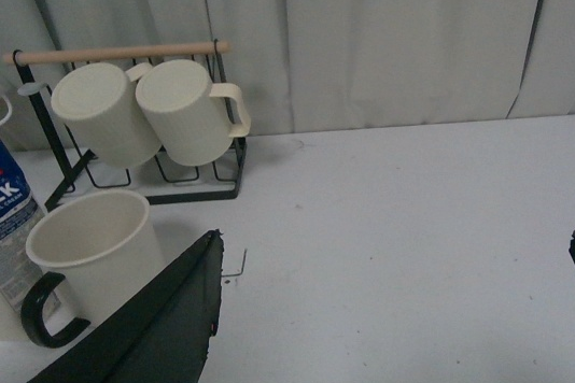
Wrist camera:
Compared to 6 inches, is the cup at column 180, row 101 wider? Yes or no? No
